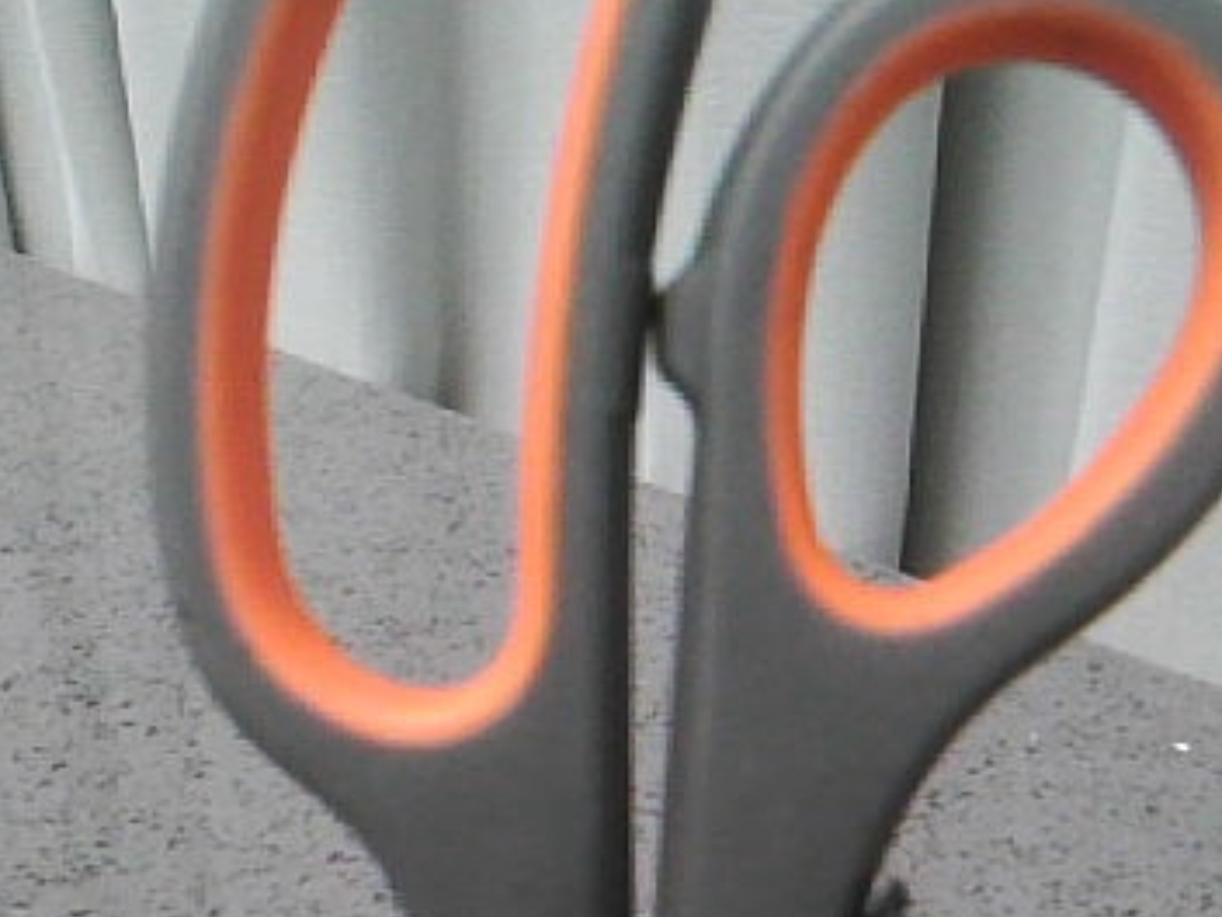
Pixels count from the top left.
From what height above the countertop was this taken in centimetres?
20.6
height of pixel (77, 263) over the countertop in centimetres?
0.0
